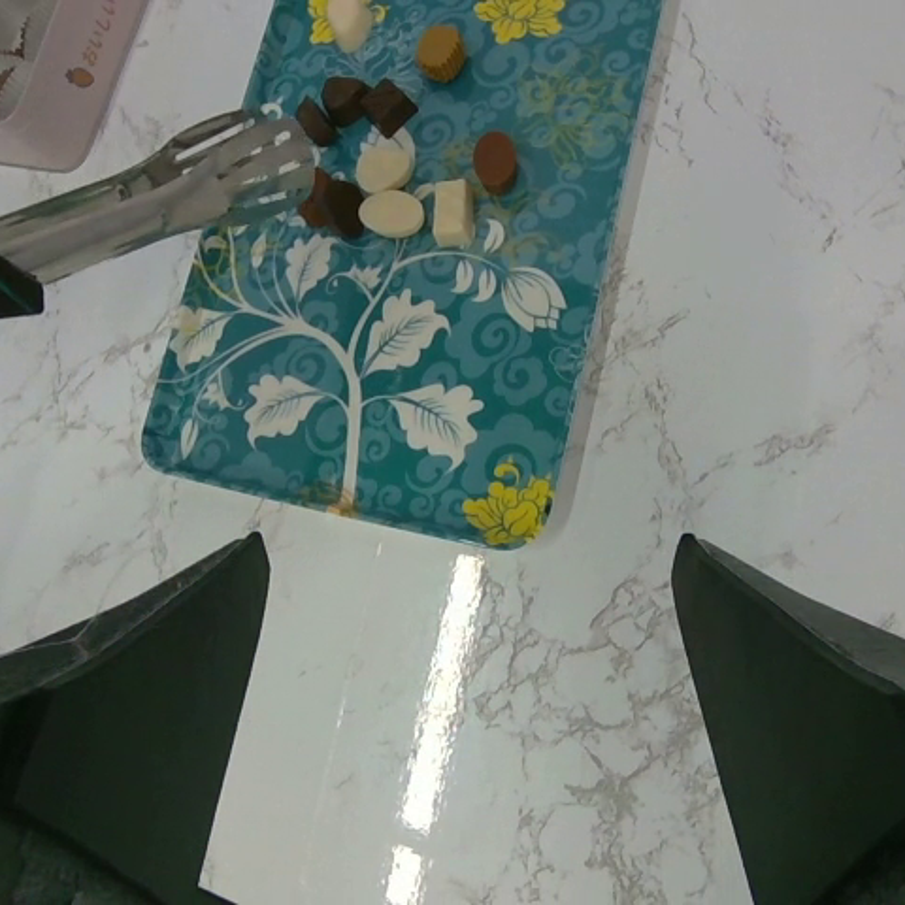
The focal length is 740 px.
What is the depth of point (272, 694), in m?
0.41
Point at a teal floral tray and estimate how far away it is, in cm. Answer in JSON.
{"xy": [385, 381], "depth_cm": 42.5}
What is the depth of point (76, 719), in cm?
8.0
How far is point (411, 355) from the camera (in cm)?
42.3
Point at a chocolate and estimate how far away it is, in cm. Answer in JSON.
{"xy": [389, 108], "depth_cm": 44.7}
